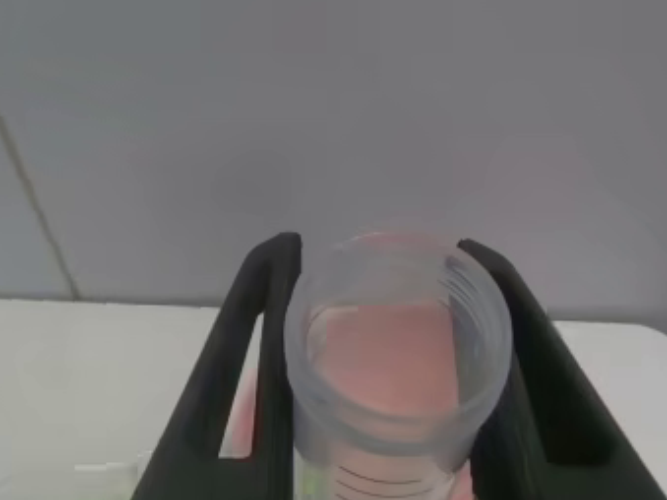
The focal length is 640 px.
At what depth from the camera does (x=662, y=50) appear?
0.940 ft

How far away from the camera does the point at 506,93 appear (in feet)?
1.00

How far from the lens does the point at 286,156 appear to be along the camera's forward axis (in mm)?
334

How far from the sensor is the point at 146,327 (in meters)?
0.40

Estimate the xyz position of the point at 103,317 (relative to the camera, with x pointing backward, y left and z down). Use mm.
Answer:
(-408, 149, 44)

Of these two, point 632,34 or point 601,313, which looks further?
point 601,313

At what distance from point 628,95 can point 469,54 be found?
79mm

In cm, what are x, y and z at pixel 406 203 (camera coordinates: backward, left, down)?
(-35.1, -3.9, -2.5)

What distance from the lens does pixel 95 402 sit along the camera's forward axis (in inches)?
14.21

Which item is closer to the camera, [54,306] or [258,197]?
[258,197]

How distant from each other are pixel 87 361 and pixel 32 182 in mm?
111

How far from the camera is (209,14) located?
285 mm

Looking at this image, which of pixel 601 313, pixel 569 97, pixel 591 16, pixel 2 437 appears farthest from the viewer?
pixel 601 313

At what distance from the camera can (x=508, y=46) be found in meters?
0.29

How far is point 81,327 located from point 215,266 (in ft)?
0.32

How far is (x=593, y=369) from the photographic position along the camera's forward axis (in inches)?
14.80

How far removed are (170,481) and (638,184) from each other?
0.32 metres

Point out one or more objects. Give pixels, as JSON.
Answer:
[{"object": "empty clear tube", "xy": [396, 390]}]
